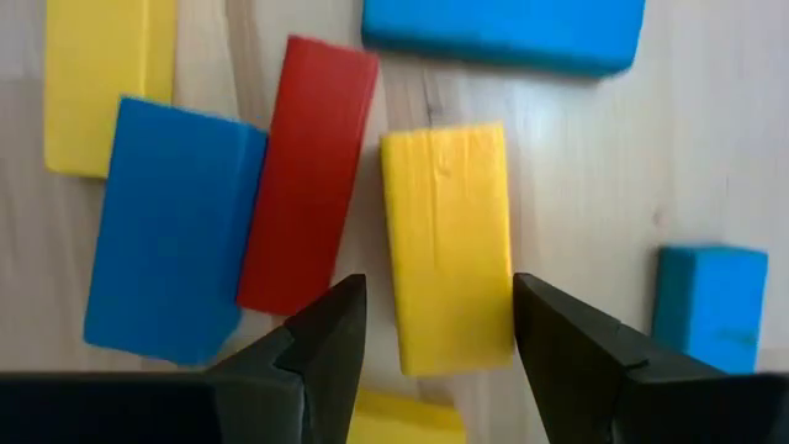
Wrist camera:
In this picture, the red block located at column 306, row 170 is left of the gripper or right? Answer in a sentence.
The lateral correction needed for the red block located at column 306, row 170 is to the left.
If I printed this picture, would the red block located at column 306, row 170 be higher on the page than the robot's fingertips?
Yes.
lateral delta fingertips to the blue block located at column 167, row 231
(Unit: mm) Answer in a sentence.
The arm's lateral step to align the jaws with the blue block located at column 167, row 231 is 65 millimetres left.
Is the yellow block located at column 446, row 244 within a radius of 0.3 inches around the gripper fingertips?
No.
